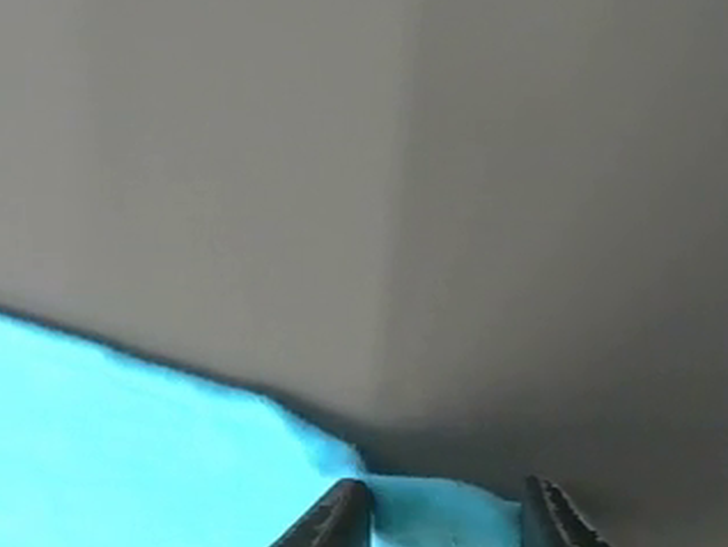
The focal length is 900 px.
The camera sees the surface at 614,309 at a depth of 14 cm.
The camera sees the surface at 37,12 at a depth of 20 cm.
The camera sees the surface at 111,49 at a depth of 19 cm.
The camera sees the surface at 40,196 at a depth of 20 cm.
The camera sees the surface at 501,322 at a depth of 15 cm.
The camera sees the surface at 187,398 at a depth of 19 cm.
The surface at 455,352 lies at roughly 16 cm from the camera.
